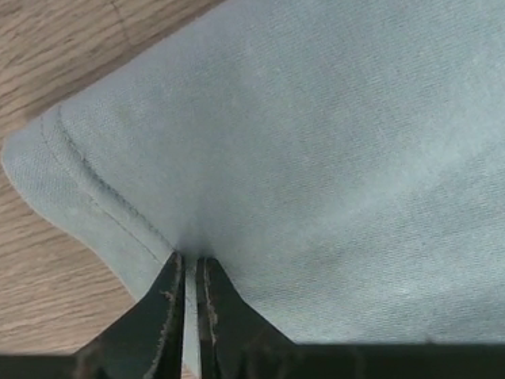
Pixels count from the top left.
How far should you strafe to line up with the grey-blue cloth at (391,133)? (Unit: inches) right by 2
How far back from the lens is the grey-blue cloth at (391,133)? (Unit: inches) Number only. 5
